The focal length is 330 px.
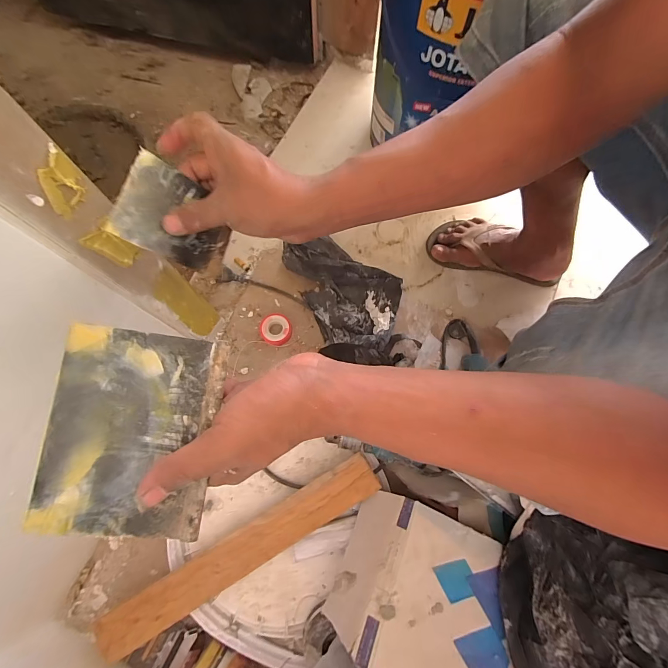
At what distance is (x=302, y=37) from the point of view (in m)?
0.76

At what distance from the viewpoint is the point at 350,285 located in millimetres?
607

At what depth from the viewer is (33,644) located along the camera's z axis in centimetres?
43.4

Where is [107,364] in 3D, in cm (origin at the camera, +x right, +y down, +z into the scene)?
(-13.5, 1.8, 19.7)

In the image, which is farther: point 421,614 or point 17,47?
point 17,47

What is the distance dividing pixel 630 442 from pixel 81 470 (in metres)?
0.31

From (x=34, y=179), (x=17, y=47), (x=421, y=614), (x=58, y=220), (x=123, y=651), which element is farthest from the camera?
(x=17, y=47)

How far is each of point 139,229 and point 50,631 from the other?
1.900 feet

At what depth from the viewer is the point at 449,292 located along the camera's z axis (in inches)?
24.80

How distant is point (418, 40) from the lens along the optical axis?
0.46 metres

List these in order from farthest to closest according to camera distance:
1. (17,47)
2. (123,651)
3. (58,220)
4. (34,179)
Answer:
(17,47)
(123,651)
(58,220)
(34,179)

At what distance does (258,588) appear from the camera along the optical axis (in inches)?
18.55

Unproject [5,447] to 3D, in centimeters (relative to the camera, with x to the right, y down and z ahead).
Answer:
(-55.6, 19.2, 56.1)

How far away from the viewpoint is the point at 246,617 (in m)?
0.47

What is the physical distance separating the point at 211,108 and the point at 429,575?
1.00m

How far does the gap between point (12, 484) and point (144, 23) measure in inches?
40.55

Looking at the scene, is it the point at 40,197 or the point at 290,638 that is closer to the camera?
the point at 40,197

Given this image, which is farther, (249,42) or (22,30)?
(22,30)

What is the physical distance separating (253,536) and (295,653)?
17.0 centimetres

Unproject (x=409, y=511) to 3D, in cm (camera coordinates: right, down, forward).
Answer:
(9.7, 22.8, 42.5)

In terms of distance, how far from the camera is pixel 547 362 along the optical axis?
0.28m

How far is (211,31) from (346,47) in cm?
31.4

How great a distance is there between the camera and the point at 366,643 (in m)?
0.36
